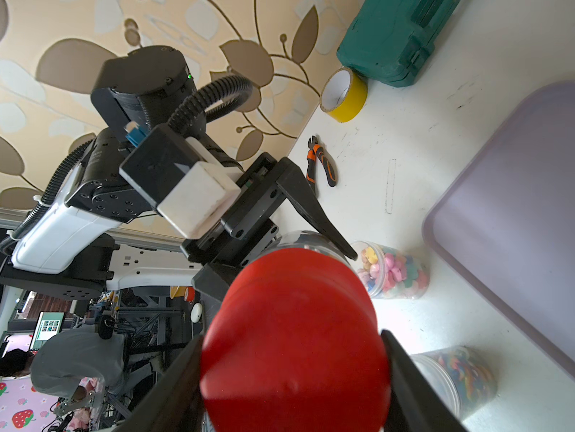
Depth estimate for the surface at 479,42, please. Round it.
34cm
The red lid near 295,344 from the surface at 389,177, distance? Round it.
38cm
Estimate how far from the lens the surface at 490,417 is. Round it.
26cm
How far away does the surface at 389,177 sit from the point where this was shot? Round it.
41cm
